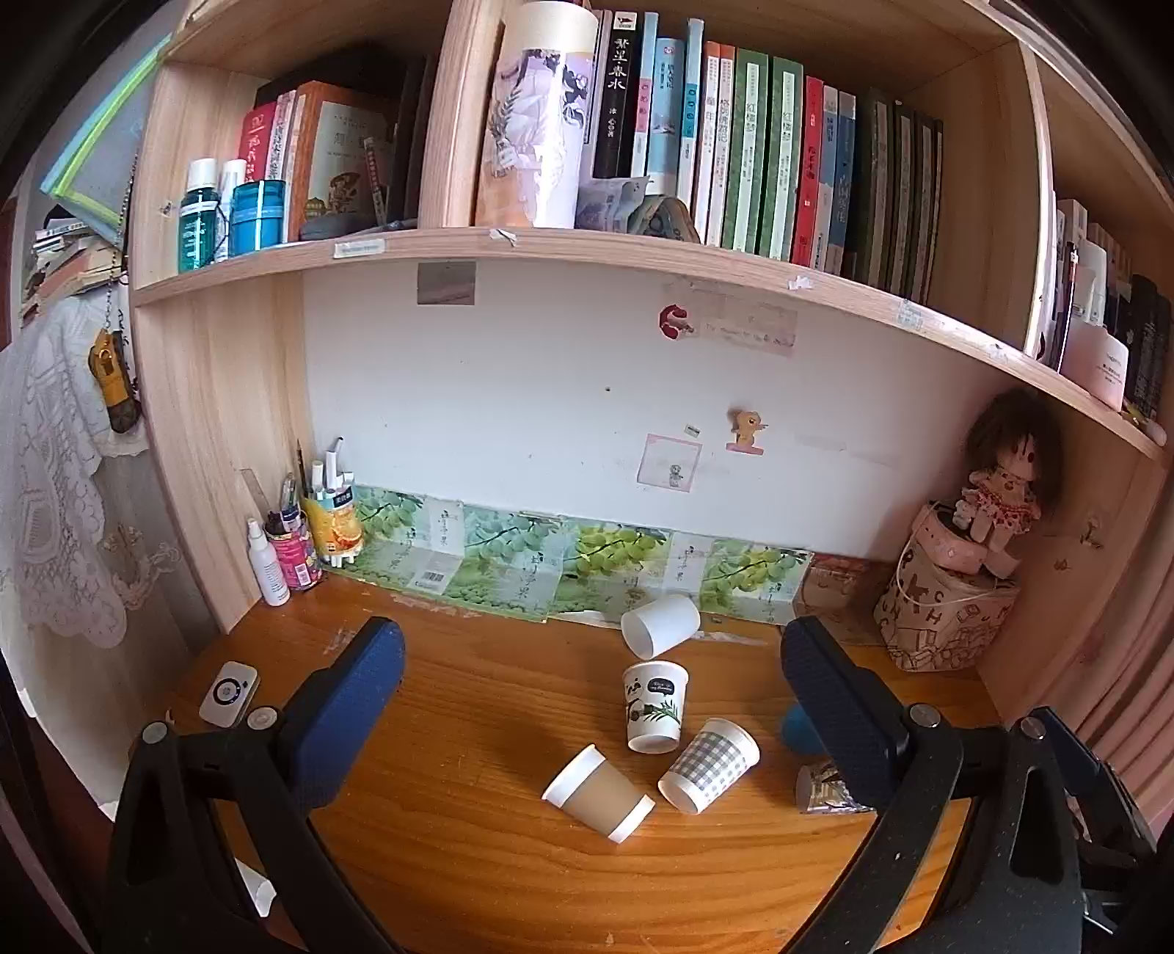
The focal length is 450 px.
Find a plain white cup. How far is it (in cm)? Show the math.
Position in the image: (661, 624)
Opposite edges: (624, 642), (697, 609)
Size in pixels = √((697 − 624)² + (642 − 609)²) = 80 px
Physical size ≈ 10.3 cm
Depth = focal length × physical size ÷ size in pixels = 450 × 10.3 ÷ 80 = 57.9 cm
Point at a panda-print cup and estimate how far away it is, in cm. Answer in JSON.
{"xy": [655, 707], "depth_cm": 41.4}
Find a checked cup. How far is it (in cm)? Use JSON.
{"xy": [709, 765], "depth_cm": 35.0}
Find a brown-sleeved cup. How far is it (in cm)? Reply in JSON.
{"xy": [599, 793], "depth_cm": 32.3}
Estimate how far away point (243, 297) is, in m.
0.407
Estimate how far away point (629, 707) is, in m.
0.429
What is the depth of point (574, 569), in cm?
67.6
